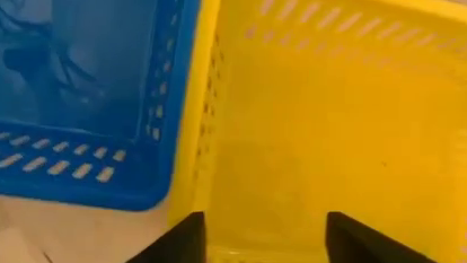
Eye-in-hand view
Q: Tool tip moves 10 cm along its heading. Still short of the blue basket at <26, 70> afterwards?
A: No.
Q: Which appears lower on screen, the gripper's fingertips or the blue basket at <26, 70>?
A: The gripper's fingertips.
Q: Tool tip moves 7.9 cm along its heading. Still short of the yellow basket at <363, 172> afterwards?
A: No.
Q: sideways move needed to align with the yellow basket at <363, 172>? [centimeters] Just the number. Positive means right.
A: 4.9
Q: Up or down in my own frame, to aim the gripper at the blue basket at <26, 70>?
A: up
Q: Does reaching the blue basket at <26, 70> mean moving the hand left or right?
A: left
